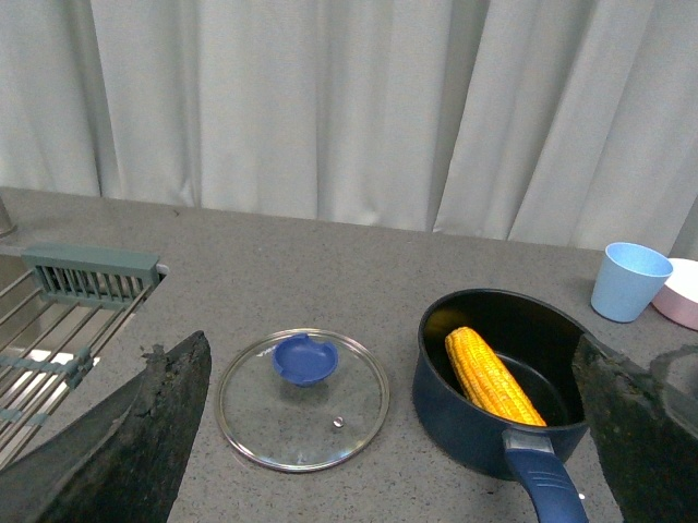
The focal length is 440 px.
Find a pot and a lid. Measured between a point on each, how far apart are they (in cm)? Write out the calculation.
Pot: pixel (534, 338), depth ≈ 45.2 cm
Lid: pixel (303, 397), depth ≈ 42.6 cm
Gap in the image plane ≈ 24.4 cm
Depth gap = 45.2 - 42.6 = 2.6 cm
Distance = √(gap in the image plane² + depth gap²) = √(24.4² + 2.6²) = 24.5 cm
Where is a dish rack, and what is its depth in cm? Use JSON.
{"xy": [79, 293], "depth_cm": 64.6}
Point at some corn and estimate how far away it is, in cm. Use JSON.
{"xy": [488, 384], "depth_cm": 38.0}
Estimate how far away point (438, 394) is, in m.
0.361
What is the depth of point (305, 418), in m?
0.407
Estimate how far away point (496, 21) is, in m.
0.540
